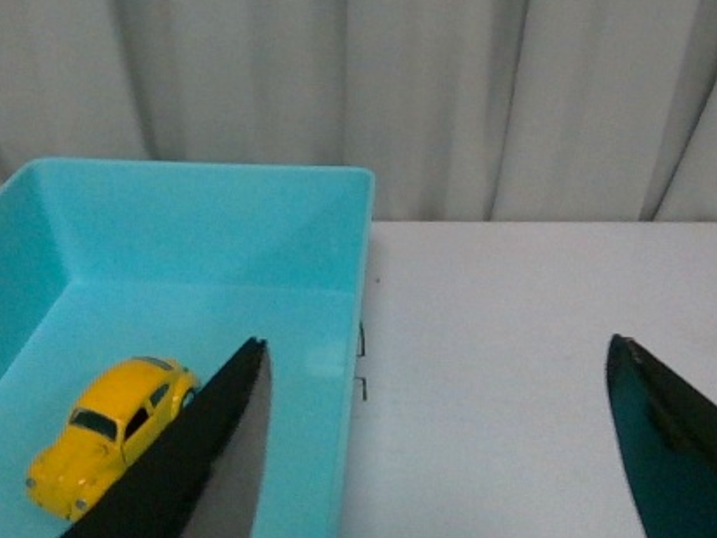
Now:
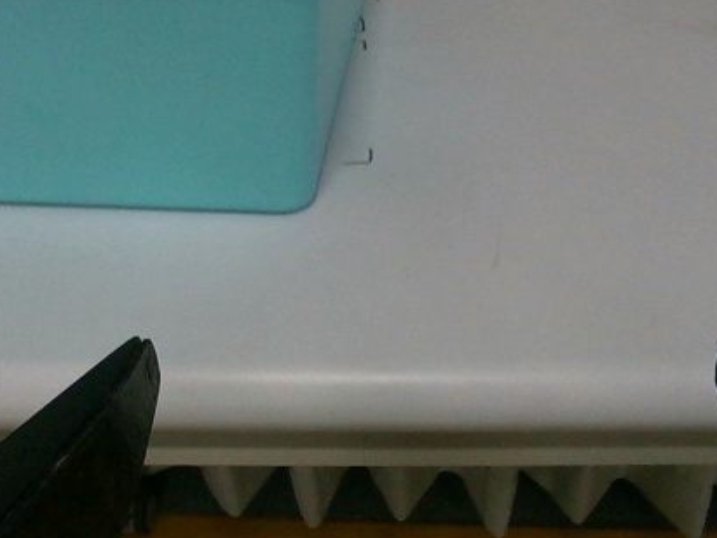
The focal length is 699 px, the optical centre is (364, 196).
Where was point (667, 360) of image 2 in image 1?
hidden
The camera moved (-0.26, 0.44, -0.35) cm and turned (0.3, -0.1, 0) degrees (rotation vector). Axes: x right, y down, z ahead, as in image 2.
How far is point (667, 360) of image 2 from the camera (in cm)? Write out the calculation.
Same point in image 1: hidden, so can't triangulate
Estimated depth ≈ 25.2 cm
